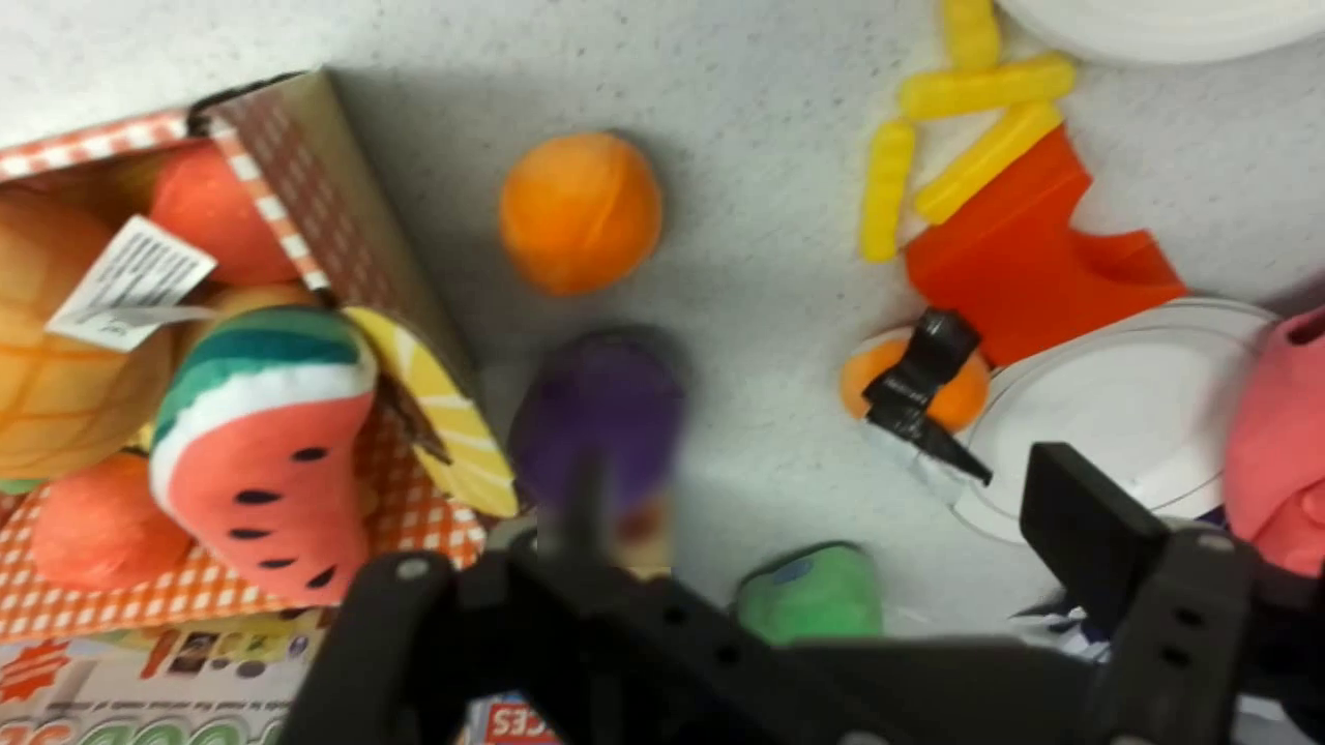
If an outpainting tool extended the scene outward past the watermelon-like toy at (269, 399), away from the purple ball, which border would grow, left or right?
left
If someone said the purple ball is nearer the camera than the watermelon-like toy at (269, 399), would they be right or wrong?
wrong
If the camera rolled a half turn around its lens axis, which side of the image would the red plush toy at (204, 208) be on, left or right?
right
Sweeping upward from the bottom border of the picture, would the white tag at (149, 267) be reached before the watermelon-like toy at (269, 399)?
no
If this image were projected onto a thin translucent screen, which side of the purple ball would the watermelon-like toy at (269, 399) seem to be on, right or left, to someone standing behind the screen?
right
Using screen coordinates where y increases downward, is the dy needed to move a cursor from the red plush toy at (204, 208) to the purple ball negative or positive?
positive
